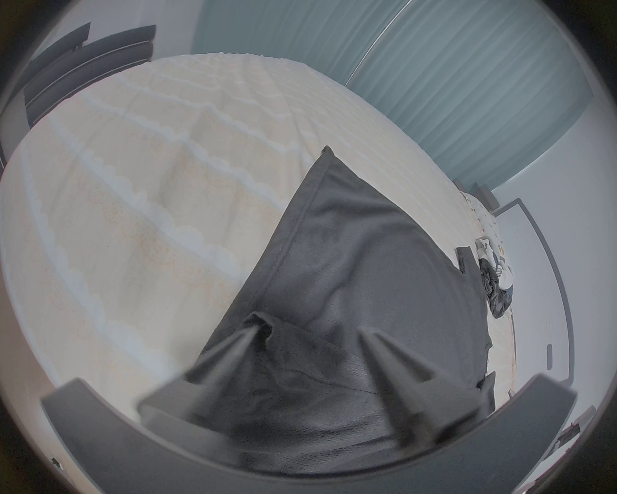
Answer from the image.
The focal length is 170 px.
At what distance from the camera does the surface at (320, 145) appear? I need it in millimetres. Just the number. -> 227
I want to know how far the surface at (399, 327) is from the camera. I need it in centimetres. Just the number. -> 14.1
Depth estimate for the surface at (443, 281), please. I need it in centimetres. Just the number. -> 23.1
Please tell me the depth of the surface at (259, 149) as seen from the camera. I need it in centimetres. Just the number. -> 17.0
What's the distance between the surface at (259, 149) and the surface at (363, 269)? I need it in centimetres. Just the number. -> 17.1
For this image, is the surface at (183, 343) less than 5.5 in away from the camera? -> Yes.
